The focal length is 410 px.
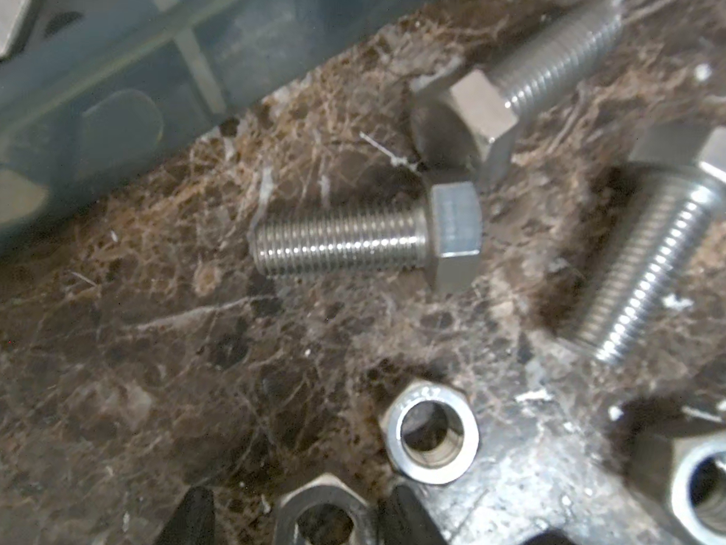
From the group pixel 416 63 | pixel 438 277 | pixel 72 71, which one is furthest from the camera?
pixel 416 63

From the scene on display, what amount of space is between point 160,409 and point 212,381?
1.5 cm

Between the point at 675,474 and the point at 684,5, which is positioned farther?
the point at 684,5

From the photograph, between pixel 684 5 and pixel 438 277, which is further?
pixel 684 5

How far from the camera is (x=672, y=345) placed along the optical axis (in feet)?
0.380

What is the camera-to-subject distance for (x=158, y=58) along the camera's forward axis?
67mm

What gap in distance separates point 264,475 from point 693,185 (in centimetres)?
11.5

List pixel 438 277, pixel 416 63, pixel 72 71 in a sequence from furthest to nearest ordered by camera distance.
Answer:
pixel 416 63
pixel 438 277
pixel 72 71

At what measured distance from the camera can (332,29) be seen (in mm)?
97

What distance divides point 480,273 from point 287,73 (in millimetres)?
69

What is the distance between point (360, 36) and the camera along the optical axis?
4.34 inches

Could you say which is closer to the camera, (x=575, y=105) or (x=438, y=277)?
(x=438, y=277)

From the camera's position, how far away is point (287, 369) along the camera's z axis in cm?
10.5

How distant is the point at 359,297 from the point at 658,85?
0.094 metres

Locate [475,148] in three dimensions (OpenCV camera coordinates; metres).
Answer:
(0.023, -0.024, 0.092)

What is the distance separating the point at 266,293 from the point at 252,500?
5.0cm

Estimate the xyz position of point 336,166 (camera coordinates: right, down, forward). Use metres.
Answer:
(-0.008, -0.027, 0.111)

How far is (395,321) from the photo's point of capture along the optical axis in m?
0.109

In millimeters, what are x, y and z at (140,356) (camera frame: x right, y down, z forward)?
(-59, 21, 101)

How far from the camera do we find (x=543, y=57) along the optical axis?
3.99 inches

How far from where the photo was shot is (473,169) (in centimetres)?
9.6

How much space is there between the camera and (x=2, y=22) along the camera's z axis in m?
0.088

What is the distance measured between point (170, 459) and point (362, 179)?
8.5 centimetres
